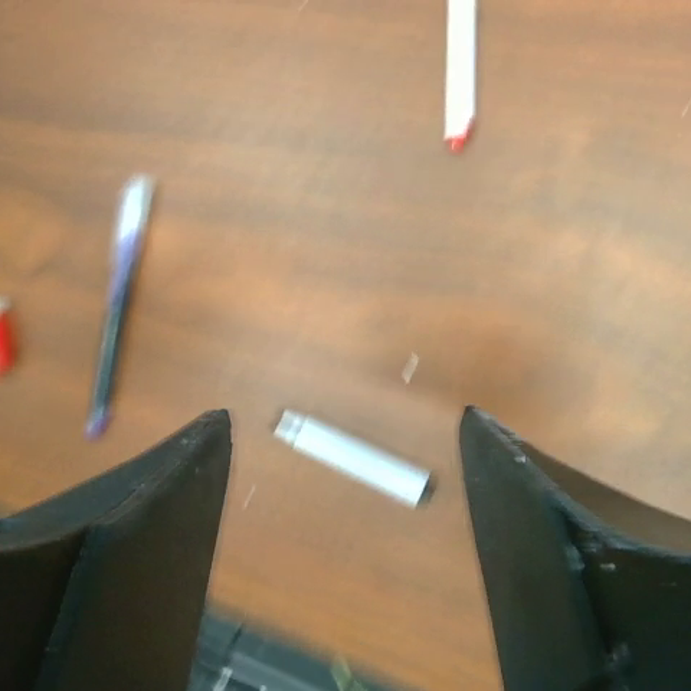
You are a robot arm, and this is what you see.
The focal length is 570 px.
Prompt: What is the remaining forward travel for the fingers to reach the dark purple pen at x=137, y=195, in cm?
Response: The dark purple pen at x=137, y=195: 17.1 centimetres.

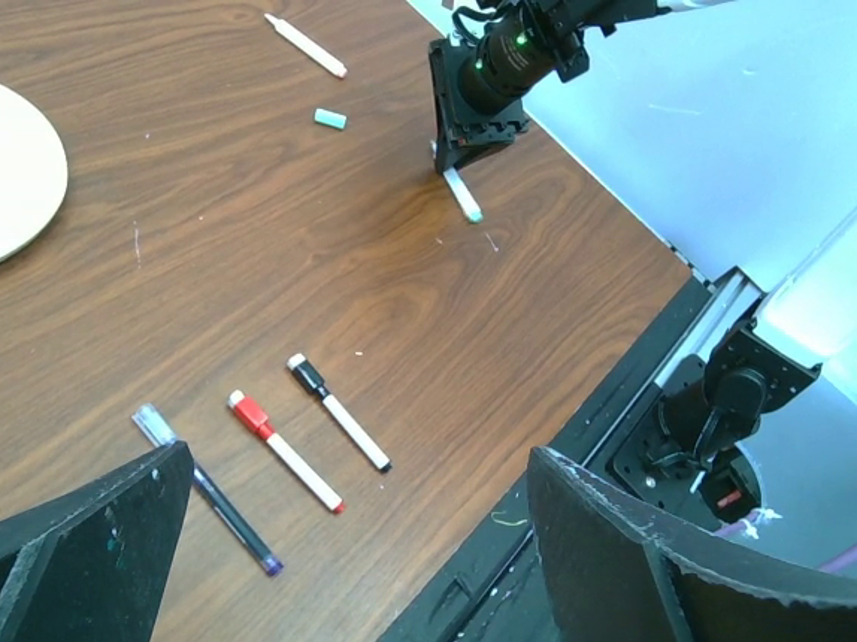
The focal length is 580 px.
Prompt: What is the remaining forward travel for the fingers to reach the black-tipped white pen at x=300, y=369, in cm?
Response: The black-tipped white pen at x=300, y=369: 20.8 centimetres.

